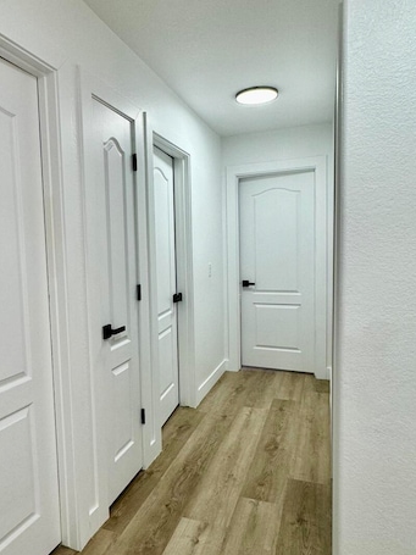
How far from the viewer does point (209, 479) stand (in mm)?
2270

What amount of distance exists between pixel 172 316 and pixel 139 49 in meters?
1.82

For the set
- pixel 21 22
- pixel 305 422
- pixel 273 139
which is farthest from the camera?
pixel 273 139

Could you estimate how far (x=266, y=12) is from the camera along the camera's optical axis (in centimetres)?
204

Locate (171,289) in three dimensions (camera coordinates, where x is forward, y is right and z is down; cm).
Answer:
(306, -32, 10)

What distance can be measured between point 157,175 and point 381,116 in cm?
172

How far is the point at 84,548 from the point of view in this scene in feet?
5.49

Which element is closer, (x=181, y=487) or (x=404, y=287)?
(x=404, y=287)

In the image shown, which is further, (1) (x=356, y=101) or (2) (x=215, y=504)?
(2) (x=215, y=504)

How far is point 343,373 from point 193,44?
6.24ft

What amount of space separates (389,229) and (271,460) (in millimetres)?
1717

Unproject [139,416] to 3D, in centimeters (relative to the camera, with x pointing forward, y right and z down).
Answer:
(230, -43, 83)

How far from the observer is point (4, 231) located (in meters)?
1.35

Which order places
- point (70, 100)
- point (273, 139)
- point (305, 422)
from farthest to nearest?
1. point (273, 139)
2. point (305, 422)
3. point (70, 100)

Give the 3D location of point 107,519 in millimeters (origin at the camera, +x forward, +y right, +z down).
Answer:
(1885, -512, 1205)

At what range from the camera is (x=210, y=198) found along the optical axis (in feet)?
12.3

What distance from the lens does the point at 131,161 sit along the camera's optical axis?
7.19ft

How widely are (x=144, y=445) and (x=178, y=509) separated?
0.46 metres

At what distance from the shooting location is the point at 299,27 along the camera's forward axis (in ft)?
7.22

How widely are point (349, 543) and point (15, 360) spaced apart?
1379 millimetres

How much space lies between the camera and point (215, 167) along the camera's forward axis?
393 centimetres

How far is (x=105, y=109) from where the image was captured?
6.29 feet

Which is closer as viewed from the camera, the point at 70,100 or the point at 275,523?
the point at 70,100
